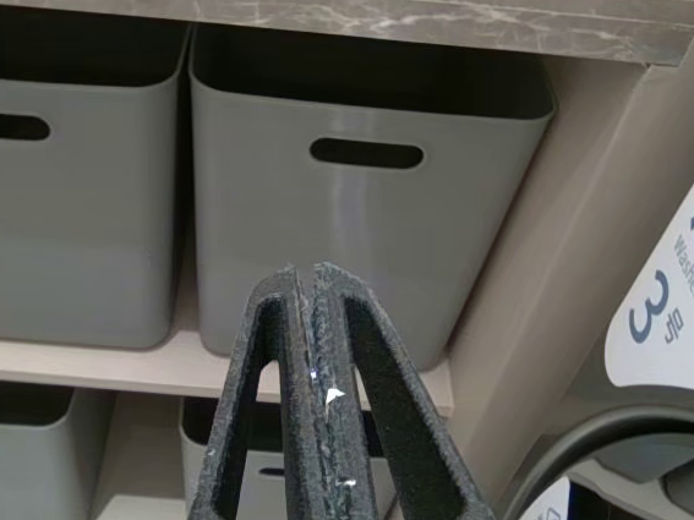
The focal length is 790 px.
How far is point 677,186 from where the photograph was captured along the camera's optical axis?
0.512 m

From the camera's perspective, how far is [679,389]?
41.0 centimetres

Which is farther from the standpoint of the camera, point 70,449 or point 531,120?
point 70,449

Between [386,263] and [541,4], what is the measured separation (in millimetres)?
271

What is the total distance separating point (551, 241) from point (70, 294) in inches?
15.60

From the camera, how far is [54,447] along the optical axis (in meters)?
0.816

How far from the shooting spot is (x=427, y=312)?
70.7cm

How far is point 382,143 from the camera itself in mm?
594

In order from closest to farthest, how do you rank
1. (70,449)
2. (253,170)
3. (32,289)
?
1. (253,170)
2. (32,289)
3. (70,449)

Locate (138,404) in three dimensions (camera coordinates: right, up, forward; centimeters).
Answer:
(-31.7, -21.9, 117.1)

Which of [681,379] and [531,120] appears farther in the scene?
[531,120]

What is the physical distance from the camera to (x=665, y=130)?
48.9 cm

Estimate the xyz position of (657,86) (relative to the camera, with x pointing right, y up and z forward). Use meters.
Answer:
(0.169, 0.095, 0.471)

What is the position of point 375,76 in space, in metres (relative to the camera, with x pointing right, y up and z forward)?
(0.023, 0.167, 0.751)

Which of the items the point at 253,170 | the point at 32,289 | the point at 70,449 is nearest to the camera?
the point at 253,170

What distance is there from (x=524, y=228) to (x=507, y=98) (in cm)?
10.2

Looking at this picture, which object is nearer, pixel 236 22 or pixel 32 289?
pixel 236 22

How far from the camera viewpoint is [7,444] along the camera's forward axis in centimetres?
80.8

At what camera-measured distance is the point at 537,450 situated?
57.9cm

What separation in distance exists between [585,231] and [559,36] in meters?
0.146

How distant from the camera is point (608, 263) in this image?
22.02 inches

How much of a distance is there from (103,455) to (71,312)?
19.02 inches

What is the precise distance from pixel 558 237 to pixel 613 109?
3.75 inches
